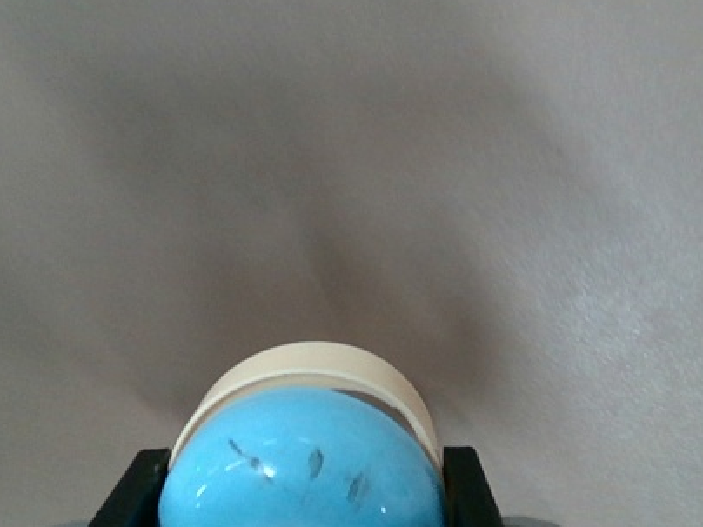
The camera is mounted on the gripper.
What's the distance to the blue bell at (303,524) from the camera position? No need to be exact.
around 12 cm
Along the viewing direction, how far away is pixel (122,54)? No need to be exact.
around 18 cm
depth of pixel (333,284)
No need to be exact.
around 18 cm
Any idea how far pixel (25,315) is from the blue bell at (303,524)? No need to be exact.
around 12 cm
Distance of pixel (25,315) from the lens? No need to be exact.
around 19 cm
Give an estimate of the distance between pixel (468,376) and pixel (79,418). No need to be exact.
around 11 cm
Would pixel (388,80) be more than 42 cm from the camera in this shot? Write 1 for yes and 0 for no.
0
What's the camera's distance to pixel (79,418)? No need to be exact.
around 19 cm
